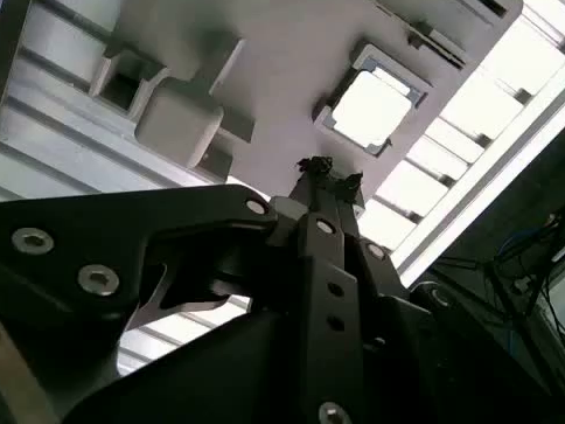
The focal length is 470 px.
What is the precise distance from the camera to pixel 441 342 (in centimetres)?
9.1

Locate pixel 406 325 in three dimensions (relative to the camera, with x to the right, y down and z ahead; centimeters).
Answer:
(2.5, 2.3, 9.2)

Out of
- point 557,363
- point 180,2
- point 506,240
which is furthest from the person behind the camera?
point 506,240

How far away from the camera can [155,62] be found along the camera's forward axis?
31.6cm

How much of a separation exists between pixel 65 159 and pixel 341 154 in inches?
8.38

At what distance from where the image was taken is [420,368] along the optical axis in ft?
0.26

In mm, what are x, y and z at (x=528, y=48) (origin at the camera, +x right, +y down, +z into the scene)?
(166, -110, 312)

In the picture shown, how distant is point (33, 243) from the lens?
0.07 metres

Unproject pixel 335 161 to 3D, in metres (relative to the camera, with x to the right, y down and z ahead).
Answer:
(0.040, -0.038, 0.351)

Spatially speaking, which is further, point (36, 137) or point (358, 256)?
point (36, 137)

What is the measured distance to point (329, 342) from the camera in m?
0.08

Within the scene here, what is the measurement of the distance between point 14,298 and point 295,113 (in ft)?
0.92

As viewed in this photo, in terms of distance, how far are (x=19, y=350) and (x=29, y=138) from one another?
13.12 inches

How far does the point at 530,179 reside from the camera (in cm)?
126.1

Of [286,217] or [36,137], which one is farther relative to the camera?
[36,137]

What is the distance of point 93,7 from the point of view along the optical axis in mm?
305

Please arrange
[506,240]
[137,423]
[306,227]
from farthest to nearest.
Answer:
[506,240]
[306,227]
[137,423]

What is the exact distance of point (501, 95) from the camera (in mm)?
329

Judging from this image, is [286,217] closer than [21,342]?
No

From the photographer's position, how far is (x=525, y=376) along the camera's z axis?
10.0cm

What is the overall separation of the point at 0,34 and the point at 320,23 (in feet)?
0.67

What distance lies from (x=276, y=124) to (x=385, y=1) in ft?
0.35

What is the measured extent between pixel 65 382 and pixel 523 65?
0.34 metres
